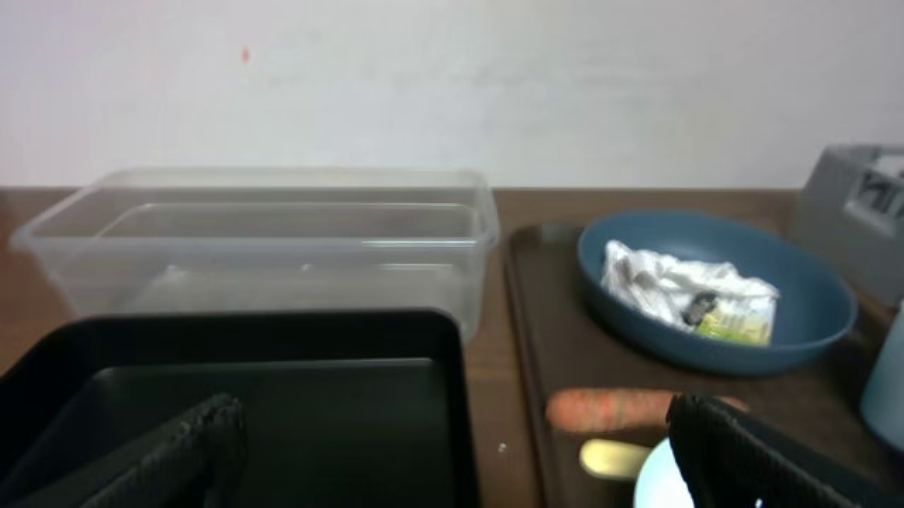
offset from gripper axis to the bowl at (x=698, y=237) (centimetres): 24 right, then 11 down
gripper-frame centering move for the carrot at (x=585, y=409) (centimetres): 8 right, then 14 down
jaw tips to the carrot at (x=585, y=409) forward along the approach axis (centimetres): 14
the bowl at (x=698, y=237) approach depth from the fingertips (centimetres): 34
